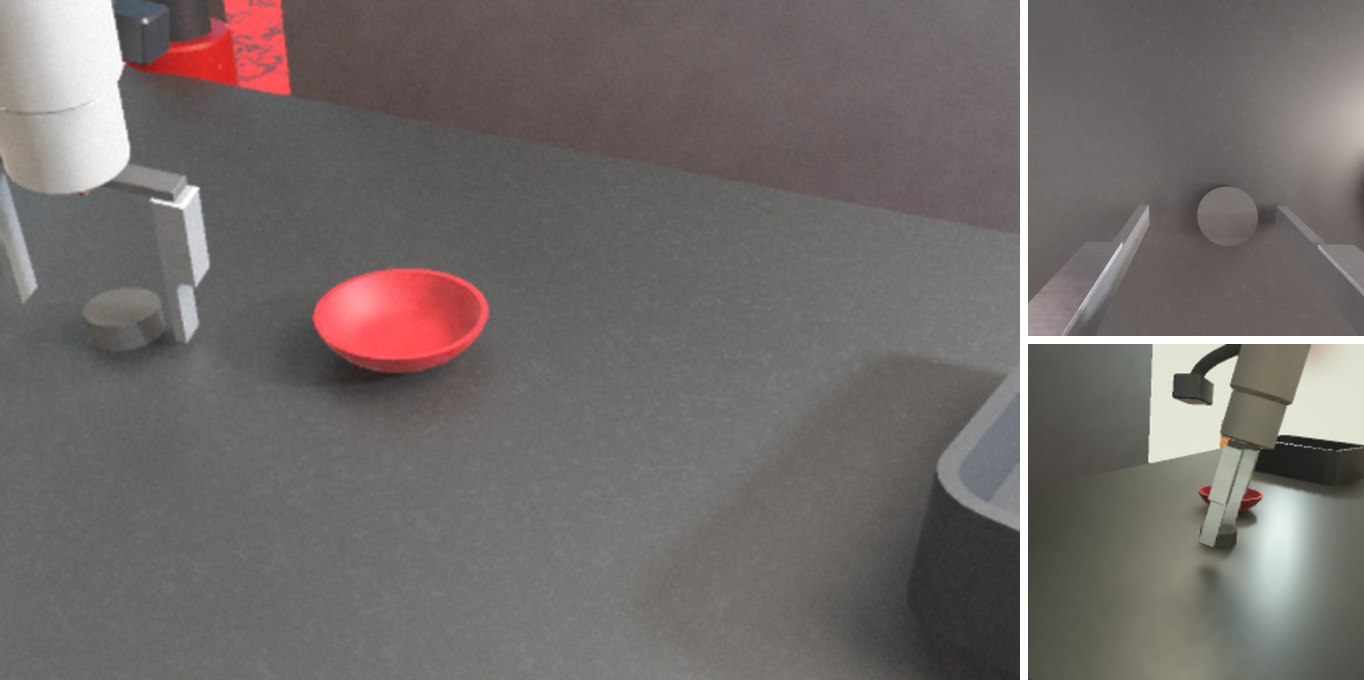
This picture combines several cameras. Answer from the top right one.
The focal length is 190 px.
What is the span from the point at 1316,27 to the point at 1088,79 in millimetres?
170

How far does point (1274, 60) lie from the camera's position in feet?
0.435

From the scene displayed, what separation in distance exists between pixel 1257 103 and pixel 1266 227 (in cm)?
8.9

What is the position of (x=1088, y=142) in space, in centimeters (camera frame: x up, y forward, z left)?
(2.1, 15.2, 8.6)

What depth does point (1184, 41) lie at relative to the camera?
140 mm

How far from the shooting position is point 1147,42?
144mm

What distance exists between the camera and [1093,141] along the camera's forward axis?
0.152 metres

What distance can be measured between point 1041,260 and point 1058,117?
0.121m

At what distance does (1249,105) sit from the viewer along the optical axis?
136mm

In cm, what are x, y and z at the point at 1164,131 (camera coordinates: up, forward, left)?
(2.8, 14.4, 2.4)

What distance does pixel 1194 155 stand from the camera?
0.465 ft

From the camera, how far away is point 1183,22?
0.460 feet

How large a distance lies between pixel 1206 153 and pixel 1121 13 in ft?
0.412

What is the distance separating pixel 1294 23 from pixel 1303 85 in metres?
0.043

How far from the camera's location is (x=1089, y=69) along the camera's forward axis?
15.1 cm

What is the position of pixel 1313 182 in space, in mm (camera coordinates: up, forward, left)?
(-10, 132, -81)

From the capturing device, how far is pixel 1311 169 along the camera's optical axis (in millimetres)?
131
